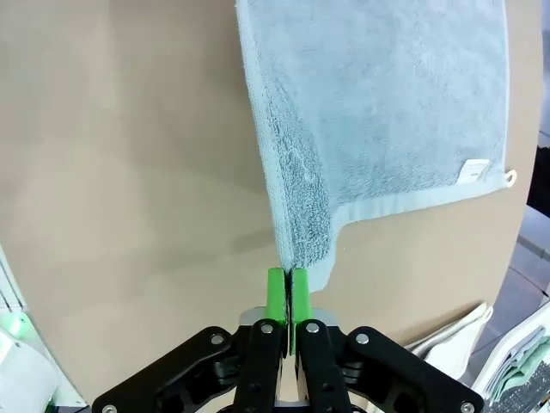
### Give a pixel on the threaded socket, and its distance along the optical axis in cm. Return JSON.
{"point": null, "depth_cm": null}

